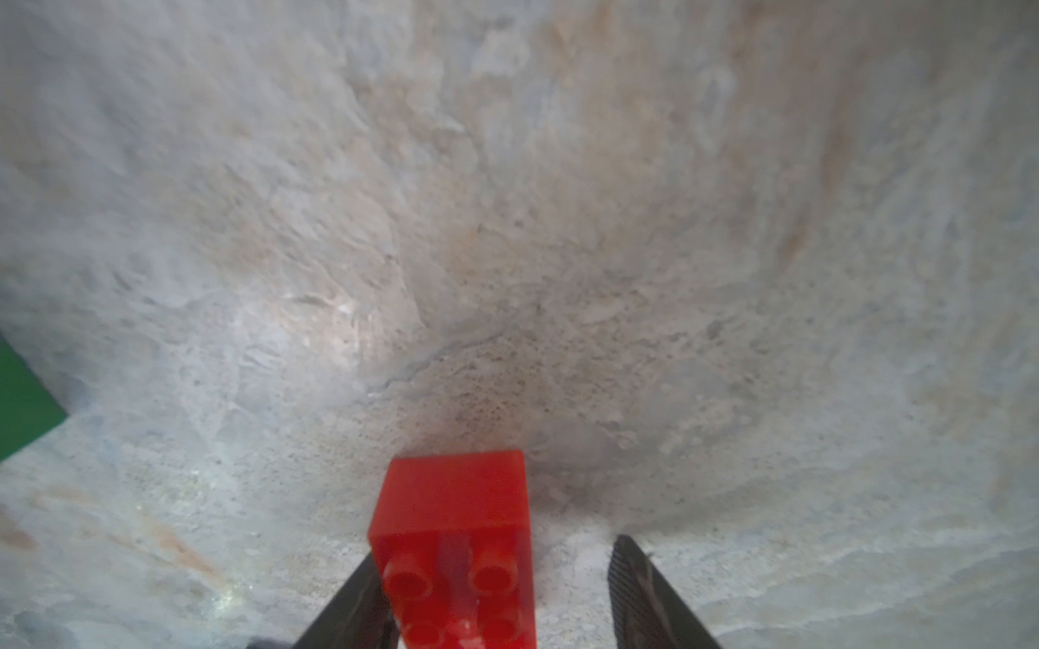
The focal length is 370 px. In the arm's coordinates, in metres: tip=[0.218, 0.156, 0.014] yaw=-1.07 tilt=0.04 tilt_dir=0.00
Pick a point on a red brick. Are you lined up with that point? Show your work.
Red brick: at (455, 540)
Going straight down, the gripper lands at: (507, 550)
Offset right in the picture: about -0.011 m
Offset up in the picture: about 0.022 m
Picture right, in the arm's axes = (cos(yaw), sin(yaw)) = (cos(-1.07), sin(-1.07)) = (0.480, -0.877)
Picture up, in the arm's axes = (-sin(yaw), cos(yaw)) = (0.877, 0.480)
Move = offset right * picture right + offset up * picture up = -0.011 * (0.480, -0.877) + 0.022 * (0.877, 0.480) = (0.014, 0.020) m
Goal = tip + move = (0.218, 0.156) + (0.014, 0.020) = (0.232, 0.176) m
Length of the move = sqrt(0.014^2 + 0.020^2) = 0.024 m
Lined up (within 0.02 m)? 0.024 >= 0.02, so no
